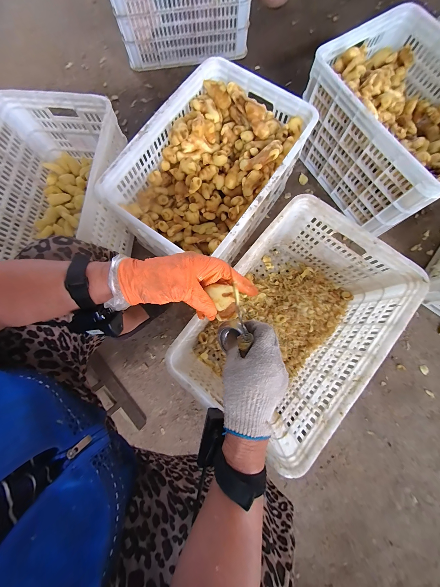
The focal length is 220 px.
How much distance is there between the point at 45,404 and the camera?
0.756 ft

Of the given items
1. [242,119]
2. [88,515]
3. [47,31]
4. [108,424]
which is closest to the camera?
[88,515]

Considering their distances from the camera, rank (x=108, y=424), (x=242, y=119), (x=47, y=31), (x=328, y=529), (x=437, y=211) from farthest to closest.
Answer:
(x=47, y=31) > (x=437, y=211) > (x=328, y=529) > (x=242, y=119) > (x=108, y=424)

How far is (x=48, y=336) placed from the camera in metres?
0.345

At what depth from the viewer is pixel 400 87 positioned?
68.1cm

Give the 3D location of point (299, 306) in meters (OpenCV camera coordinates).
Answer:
(0.247, 0.040, 0.700)

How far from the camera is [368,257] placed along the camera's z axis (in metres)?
0.559

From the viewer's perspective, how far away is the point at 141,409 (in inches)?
28.35

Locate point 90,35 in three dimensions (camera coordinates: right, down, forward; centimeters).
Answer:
(-60.7, -120.6, 96.9)

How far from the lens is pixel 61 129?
0.688 metres

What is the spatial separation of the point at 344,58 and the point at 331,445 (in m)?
1.164

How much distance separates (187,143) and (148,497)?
2.605ft

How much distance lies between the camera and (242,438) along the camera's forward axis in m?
0.259

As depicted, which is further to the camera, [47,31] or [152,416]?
[47,31]

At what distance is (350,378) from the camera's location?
48.6 centimetres

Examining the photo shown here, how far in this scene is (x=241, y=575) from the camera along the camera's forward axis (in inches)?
8.80

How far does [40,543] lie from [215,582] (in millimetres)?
167

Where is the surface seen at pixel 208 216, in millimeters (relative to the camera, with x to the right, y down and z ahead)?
(-37, -238, 672)

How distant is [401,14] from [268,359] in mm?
1096

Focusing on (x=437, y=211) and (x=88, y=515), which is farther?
(x=437, y=211)

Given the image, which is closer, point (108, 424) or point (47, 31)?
point (108, 424)

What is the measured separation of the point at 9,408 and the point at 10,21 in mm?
1809

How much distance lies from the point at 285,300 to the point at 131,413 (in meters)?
0.609
